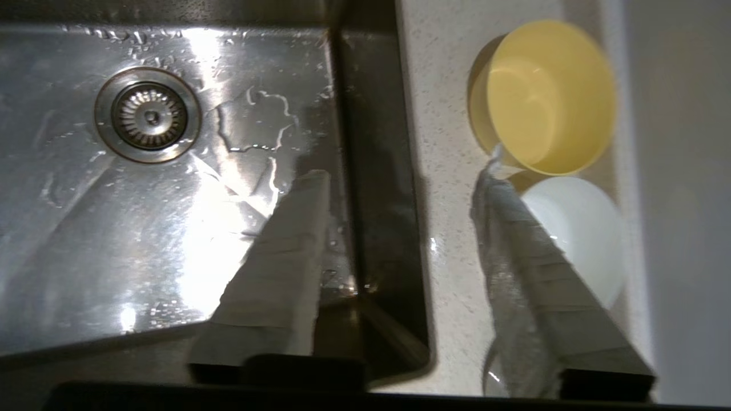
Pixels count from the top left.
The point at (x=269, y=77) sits 49cm from the camera.
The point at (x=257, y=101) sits 48cm from the camera.
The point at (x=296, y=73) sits 49cm from the camera.
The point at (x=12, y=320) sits 40cm from the camera.
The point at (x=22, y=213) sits 41cm from the camera.
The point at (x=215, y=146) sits 47cm from the camera.
